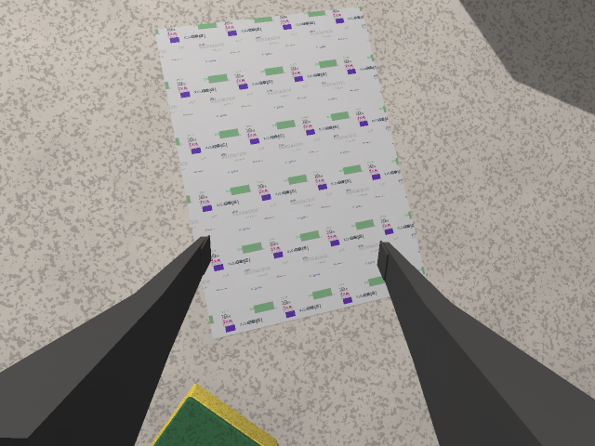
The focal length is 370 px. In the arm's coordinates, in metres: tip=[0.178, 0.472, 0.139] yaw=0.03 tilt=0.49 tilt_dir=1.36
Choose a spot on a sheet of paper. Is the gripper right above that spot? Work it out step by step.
Sheet of paper: at (285, 163)
Spot straight below the gripper: (270, 257)
Gap right in the image: about 0.011 m
Gap up in the image: about 0.091 m
Image right, in the arm's axes = (cos(yaw), sin(yaw)) = (cos(0.03), sin(0.03)) = (1.000, 0.030)
Image up, in the arm's axes = (-sin(yaw), cos(yaw)) = (-0.030, 1.000)
Move = gap right * image right + gap up * image up = 0.011 * (1.000, 0.030) + 0.091 * (-0.030, 1.000) = (0.008, 0.091) m
Goal = tip + move = (0.178, 0.472) + (0.008, 0.091) = (0.186, 0.563) m
Distance to move = sqrt(0.008^2 + 0.091^2) = 0.091 m
Lined up (within 0.02 m)? 0.091 >= 0.02, so no
